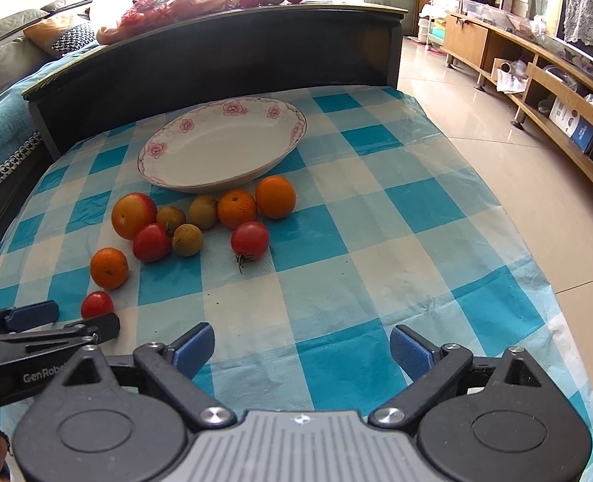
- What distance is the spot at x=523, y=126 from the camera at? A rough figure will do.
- Its depth is about 93 cm.
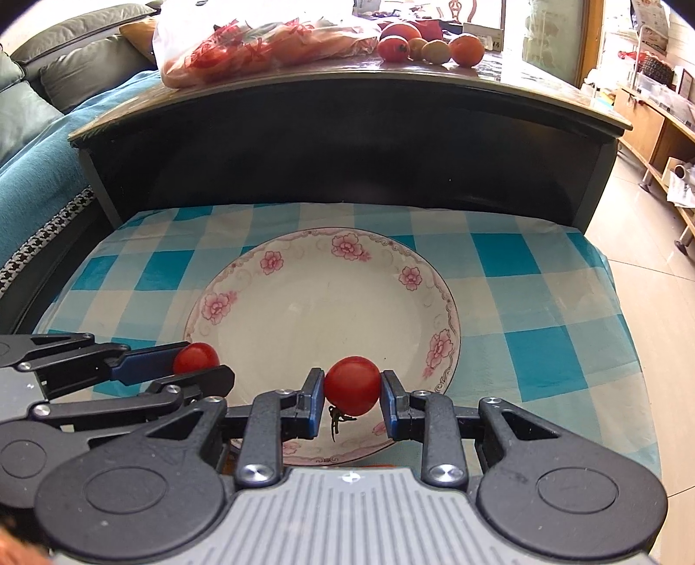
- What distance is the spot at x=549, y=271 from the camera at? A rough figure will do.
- Its depth is about 25 cm.
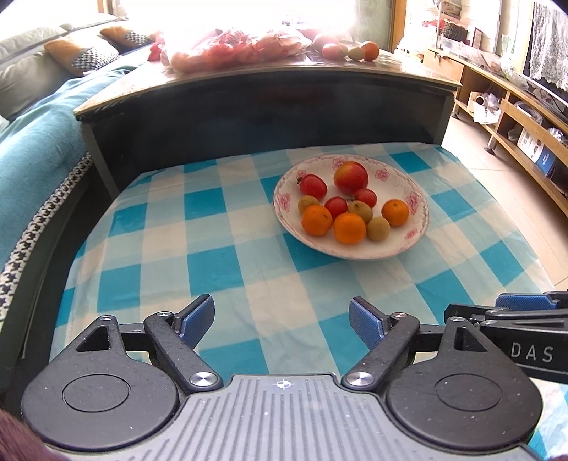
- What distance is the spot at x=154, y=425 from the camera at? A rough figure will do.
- Its depth is about 4 cm.
